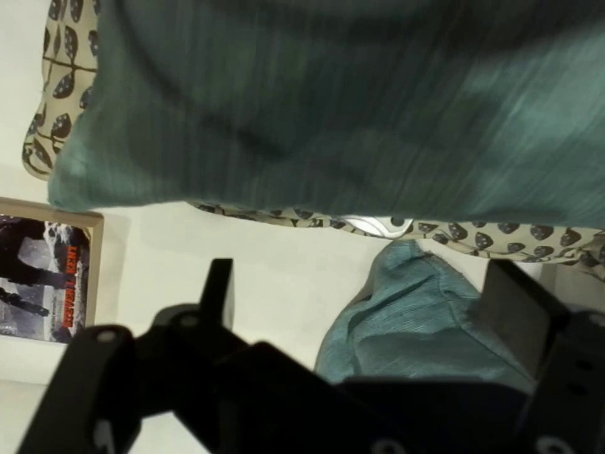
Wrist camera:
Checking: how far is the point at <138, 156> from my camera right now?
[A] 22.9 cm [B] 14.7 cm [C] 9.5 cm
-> [B]
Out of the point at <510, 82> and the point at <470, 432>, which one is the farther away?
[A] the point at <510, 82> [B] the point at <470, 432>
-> [A]
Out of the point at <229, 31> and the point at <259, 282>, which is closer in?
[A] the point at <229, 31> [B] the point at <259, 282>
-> [A]
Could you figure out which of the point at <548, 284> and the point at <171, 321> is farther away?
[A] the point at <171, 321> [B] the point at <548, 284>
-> [B]
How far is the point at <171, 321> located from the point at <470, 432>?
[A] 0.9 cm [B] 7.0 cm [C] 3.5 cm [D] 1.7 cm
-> [B]
